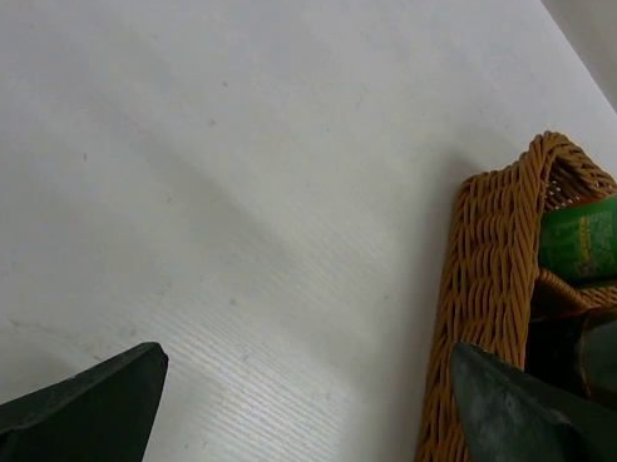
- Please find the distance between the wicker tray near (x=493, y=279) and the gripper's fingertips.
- 16.2 cm.
